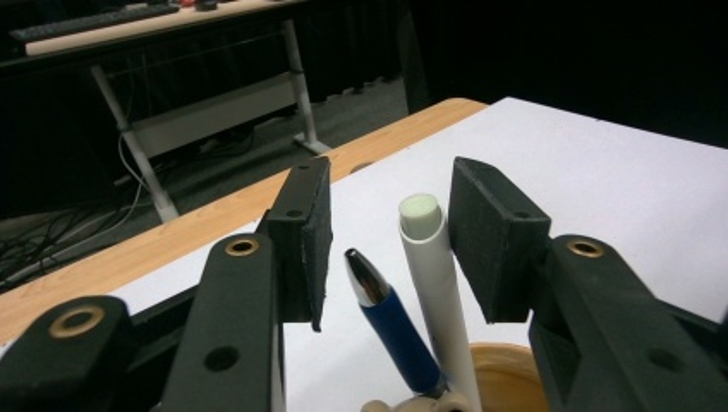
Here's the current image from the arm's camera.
### What's the spatial distance between the blue pen at <395, 327> and the white pen at <430, 275>? Tell me briefly.
It comes to 0.6 in.

### Report the point-to-point distance between the surface at <177, 198> and the surface at <253, 253>. Tell me briefly.
I'd say 68.8 in.

### Which one is more in the foreground, the surface at <545, 309> or the white pen at <430, 275>? Tell me briefly.
The surface at <545, 309> is nearer the lens.

### Depth reading at the blue pen at <395, 327>? Tell me briefly.
About 3.8 in.

### What's the 3D distance the surface at <234, 184> to the surface at <222, 55>? Tell me briefly.
It comes to 26.9 in.

### Tell me the distance from the camera to the surface at <253, 253>. Tell me briefly.
It's about 2.8 in away.

### Guess how far the surface at <177, 198> is from the lens. Tell me briefly.
The depth is 64.1 in.

